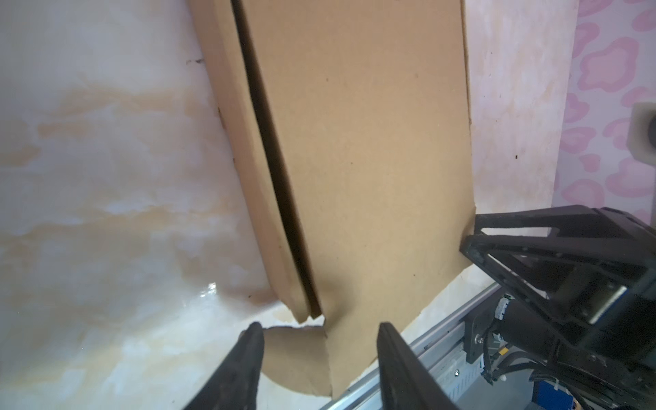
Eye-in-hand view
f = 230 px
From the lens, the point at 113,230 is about 10 centimetres away.
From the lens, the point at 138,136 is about 10 centimetres away.
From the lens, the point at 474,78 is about 26 centimetres away.
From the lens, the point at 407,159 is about 13 centimetres away.
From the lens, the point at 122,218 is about 10 centimetres away.
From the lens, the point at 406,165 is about 13 centimetres away.
